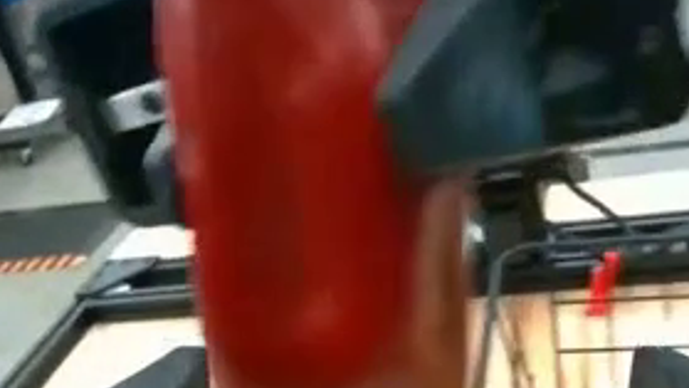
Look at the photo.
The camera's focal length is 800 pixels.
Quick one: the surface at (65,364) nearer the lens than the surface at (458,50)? Nope
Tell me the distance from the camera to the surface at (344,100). 9.9 centimeters
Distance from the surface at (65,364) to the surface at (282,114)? 59.8 centimeters
